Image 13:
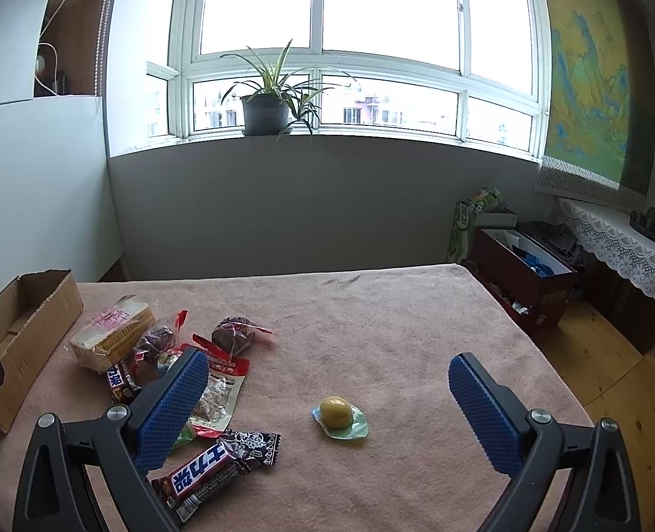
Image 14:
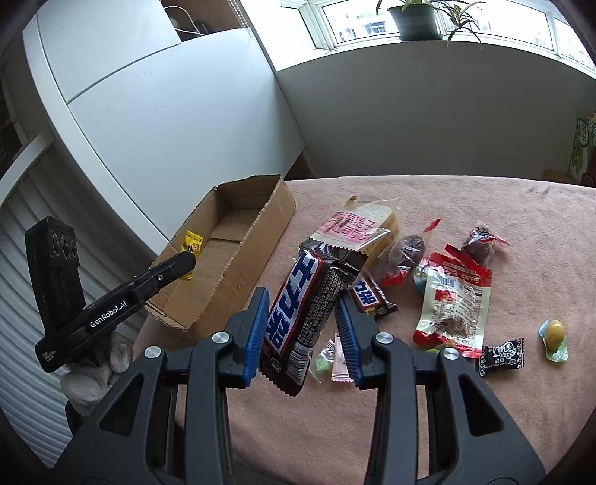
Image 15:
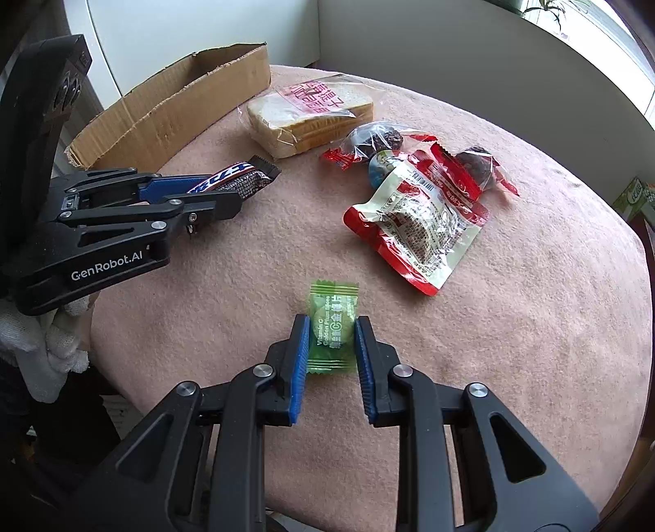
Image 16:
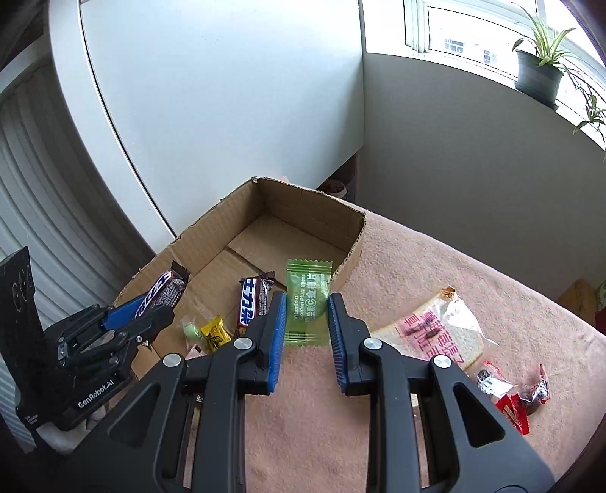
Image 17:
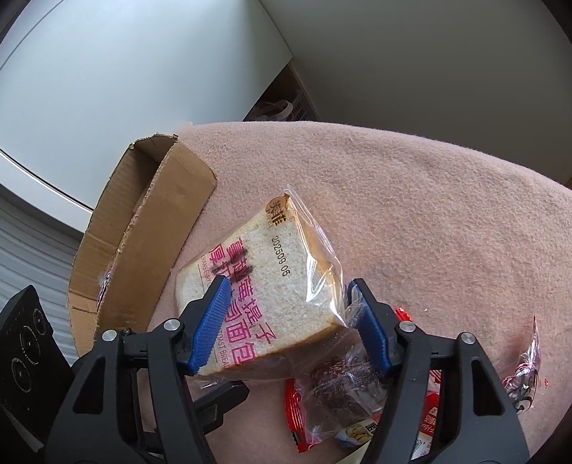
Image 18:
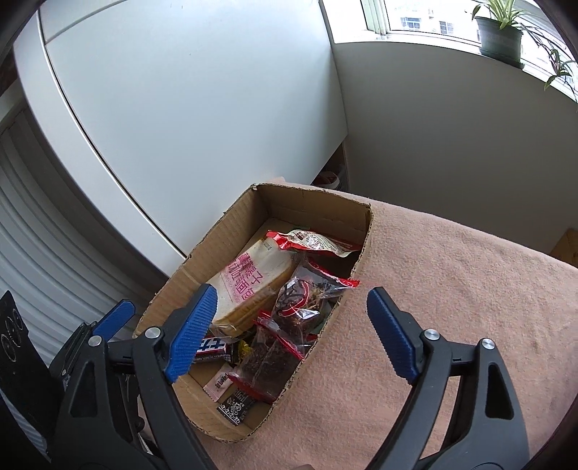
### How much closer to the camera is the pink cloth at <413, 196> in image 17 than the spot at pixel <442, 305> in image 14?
4.3 centimetres

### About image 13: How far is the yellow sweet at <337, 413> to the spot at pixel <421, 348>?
13.4 centimetres

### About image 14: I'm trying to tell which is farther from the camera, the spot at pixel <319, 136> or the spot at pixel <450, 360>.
the spot at pixel <319, 136>

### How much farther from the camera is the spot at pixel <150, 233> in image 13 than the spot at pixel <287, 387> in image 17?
67.7 centimetres

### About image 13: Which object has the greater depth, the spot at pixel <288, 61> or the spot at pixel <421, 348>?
the spot at pixel <288, 61>

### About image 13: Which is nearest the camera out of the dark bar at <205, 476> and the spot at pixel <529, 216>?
the dark bar at <205, 476>

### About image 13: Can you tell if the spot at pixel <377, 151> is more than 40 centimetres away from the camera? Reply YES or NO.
YES

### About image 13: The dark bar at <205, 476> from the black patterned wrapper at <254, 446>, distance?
4.9 centimetres

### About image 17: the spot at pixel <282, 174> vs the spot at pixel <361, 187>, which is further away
the spot at pixel <282, 174>

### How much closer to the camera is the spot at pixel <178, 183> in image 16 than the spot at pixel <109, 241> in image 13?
42.8 centimetres

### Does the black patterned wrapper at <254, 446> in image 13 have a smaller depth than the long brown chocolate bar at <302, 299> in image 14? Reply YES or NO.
NO

